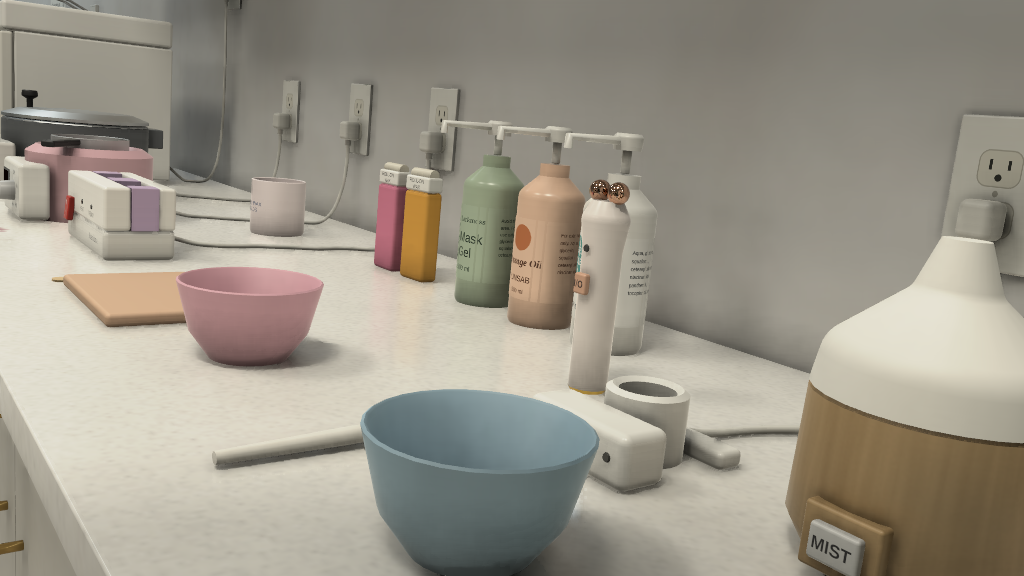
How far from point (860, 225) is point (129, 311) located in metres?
0.629

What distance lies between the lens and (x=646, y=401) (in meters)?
0.538

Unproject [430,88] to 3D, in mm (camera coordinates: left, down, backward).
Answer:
(120, -295, -1322)

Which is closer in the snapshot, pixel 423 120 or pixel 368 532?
pixel 368 532

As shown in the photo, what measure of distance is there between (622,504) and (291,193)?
0.957 meters

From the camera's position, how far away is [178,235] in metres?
1.254

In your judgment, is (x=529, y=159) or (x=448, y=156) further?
(x=448, y=156)

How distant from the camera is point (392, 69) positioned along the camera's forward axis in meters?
1.410

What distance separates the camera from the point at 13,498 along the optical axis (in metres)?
0.851

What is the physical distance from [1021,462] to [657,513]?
17.8cm

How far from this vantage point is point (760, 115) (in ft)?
2.796

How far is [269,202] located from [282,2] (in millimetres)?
613

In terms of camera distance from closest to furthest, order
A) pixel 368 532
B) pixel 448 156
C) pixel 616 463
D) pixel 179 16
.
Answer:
pixel 368 532
pixel 616 463
pixel 448 156
pixel 179 16

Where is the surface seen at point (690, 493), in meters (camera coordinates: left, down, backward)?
(-0.102, 0.118, -0.513)

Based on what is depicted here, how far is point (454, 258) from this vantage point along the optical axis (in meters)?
1.286

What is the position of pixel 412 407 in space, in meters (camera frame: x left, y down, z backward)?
(0.050, 0.060, -0.448)

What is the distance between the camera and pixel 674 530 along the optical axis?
46.3 cm

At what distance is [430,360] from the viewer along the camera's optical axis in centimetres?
73.9

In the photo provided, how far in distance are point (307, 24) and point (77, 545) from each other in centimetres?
139.3

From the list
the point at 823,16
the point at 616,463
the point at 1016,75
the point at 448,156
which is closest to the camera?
the point at 616,463

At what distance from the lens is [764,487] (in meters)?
0.533

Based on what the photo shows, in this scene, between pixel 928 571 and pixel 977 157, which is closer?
pixel 928 571

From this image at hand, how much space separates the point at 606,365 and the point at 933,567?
1.065 ft
